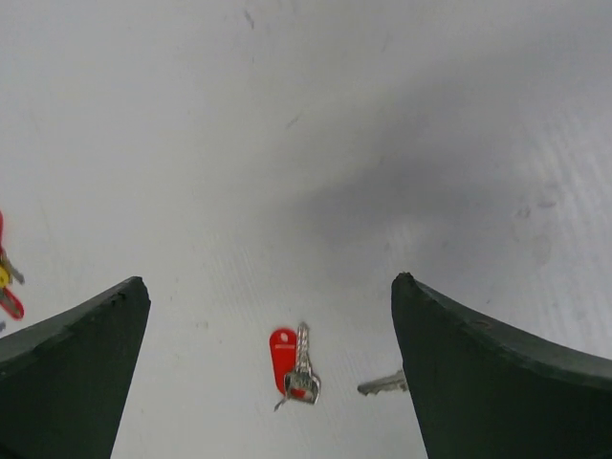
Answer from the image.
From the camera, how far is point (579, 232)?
The camera is separated from point (579, 232) by 7.9in.
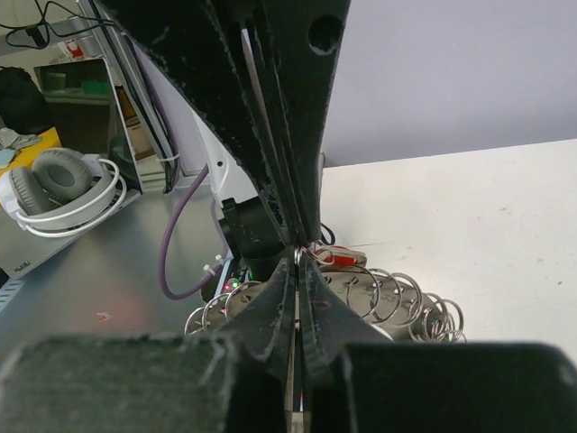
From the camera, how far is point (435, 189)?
The camera is separated from point (435, 189) by 22.4in.
